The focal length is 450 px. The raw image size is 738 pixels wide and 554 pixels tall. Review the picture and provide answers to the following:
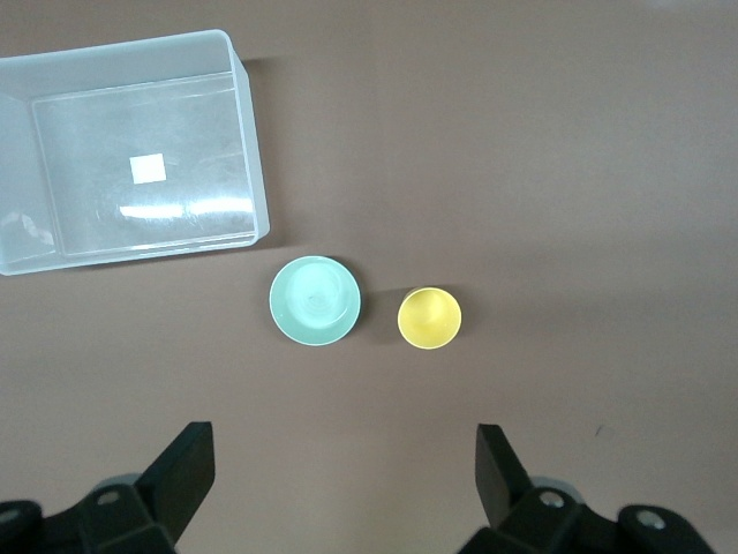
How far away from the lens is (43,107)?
1.966 ft

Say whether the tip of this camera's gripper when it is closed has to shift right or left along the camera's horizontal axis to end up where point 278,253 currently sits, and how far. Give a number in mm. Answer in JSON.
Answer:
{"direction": "left", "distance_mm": 121}

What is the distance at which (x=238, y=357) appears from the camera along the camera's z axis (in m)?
0.643

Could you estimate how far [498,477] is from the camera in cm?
12.0

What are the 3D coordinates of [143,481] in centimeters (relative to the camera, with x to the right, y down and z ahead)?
(-6.0, 5.2, 11.6)

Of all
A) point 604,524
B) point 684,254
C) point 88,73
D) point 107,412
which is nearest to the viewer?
point 604,524

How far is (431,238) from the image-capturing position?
616 mm

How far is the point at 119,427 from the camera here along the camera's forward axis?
65.9 centimetres

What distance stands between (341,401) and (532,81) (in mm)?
511

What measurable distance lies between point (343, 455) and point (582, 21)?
680mm

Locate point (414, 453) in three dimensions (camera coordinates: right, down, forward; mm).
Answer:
(62, 252, 658)

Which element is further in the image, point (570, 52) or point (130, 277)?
point (130, 277)

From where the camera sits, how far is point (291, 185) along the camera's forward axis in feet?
2.001

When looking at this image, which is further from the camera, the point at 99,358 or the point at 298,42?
the point at 99,358

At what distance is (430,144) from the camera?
60.0cm

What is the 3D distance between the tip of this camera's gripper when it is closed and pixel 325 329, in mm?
464

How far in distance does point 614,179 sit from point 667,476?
1.457ft

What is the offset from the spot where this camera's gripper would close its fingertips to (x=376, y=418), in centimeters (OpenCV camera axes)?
(1.6, 13.7, 48.7)

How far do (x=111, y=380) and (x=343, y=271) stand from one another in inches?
14.90

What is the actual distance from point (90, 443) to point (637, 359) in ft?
2.661

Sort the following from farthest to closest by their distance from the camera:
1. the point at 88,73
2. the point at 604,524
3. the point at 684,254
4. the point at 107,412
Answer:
the point at 107,412
the point at 684,254
the point at 88,73
the point at 604,524

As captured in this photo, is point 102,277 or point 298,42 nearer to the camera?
point 298,42

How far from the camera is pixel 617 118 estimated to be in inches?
23.29

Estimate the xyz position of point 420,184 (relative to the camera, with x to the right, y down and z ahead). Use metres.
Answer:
(0.065, -0.133, 0.607)

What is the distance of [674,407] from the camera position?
0.643 metres

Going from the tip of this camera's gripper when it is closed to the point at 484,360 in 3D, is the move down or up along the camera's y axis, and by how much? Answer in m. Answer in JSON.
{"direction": "down", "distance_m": 0.050}

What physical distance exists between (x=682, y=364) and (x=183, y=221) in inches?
28.88
